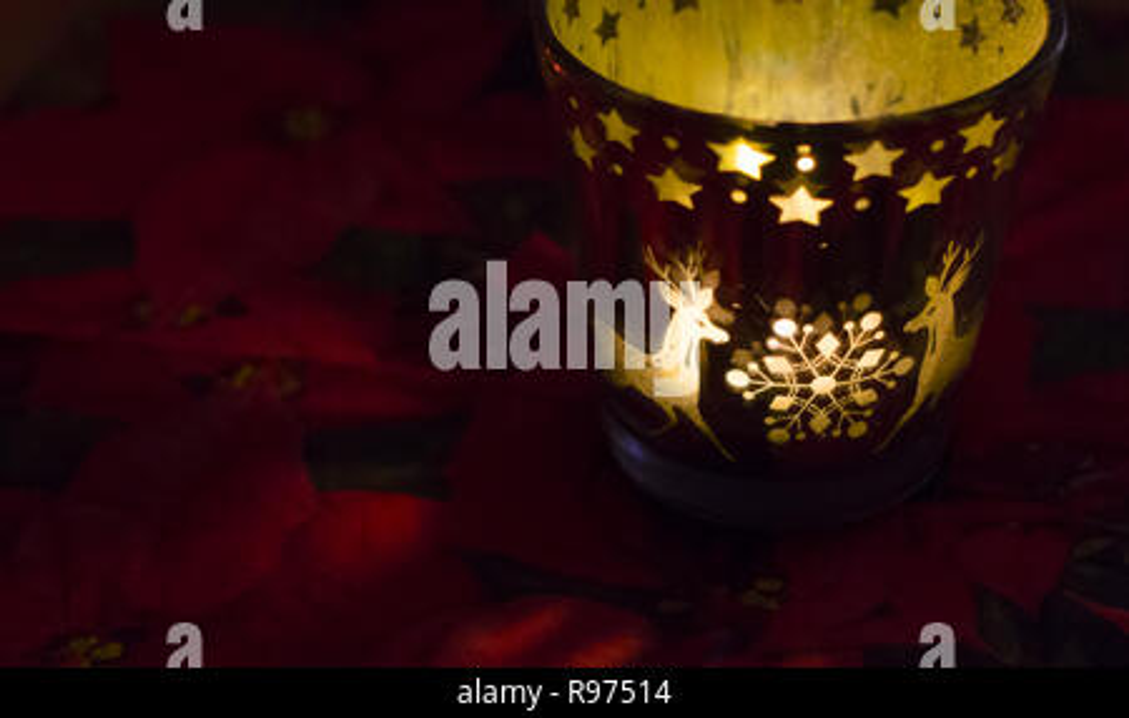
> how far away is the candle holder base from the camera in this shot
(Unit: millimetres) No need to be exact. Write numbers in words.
Two hundred ninety-five millimetres
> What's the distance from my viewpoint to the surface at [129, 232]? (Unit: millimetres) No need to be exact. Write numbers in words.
Three hundred sixty-four millimetres
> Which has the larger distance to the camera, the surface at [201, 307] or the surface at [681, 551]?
The surface at [201, 307]
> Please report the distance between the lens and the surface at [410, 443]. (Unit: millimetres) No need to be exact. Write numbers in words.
Three hundred twenty-two millimetres
